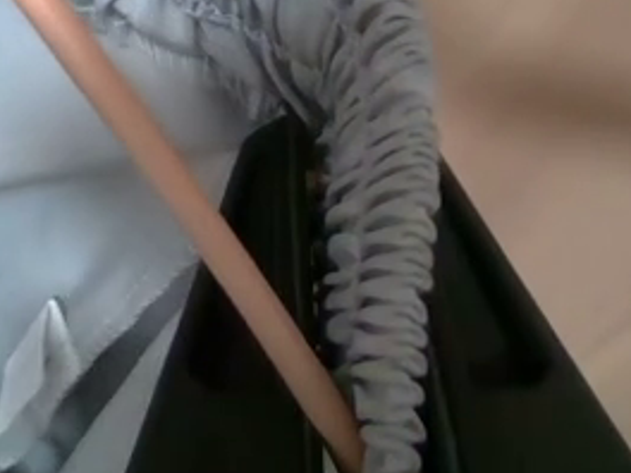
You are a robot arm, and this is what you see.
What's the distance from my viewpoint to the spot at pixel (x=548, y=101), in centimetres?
It's roughly 41.9 centimetres from the lens.

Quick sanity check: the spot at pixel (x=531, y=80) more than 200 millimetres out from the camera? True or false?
true

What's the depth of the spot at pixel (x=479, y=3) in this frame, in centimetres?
I'd estimate 36.9 centimetres.

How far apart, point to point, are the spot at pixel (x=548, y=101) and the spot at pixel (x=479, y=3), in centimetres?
About 7.9 centimetres.

